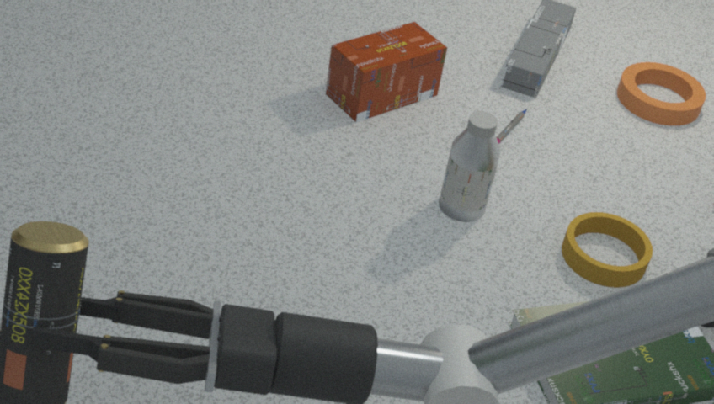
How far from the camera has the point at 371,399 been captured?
0.93 meters

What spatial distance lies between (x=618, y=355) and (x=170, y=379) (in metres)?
0.46

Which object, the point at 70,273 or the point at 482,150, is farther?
the point at 482,150

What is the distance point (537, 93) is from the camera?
132.3cm

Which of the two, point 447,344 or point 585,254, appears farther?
point 585,254

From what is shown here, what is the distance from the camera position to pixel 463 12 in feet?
4.84

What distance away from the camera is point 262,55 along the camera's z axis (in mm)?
1325

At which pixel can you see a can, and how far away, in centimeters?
(39, 304), 72.2 centimeters

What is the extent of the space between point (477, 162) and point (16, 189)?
478 mm

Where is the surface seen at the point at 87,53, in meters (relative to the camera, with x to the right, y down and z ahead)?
(-0.331, -0.183, 1.281)

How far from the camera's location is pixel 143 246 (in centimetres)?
103.9

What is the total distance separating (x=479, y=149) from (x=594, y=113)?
31.0cm

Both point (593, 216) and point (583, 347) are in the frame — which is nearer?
point (583, 347)

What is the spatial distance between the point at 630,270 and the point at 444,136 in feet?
0.95

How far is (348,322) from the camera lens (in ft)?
2.57

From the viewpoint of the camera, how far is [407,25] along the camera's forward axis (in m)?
1.28

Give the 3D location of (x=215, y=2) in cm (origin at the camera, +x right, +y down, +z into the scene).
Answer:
(-19.1, -27.0, 141.0)

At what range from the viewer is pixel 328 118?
4.072ft
